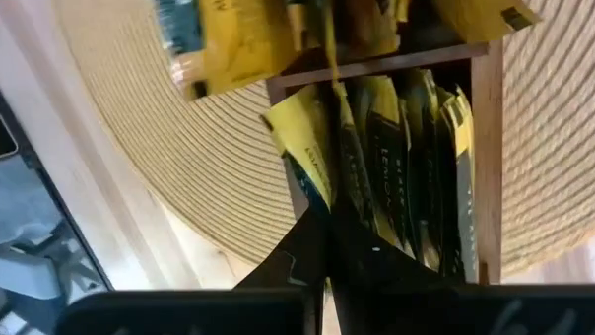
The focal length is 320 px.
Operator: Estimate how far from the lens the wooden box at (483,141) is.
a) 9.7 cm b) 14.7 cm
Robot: a
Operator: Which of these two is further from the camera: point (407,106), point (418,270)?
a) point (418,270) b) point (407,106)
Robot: b
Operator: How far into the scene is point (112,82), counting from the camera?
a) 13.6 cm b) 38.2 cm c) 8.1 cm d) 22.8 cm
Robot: d
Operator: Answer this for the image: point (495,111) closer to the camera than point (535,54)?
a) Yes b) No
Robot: a
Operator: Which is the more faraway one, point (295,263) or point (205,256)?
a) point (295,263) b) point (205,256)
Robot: b
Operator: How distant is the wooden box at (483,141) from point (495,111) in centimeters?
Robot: 0.9 cm
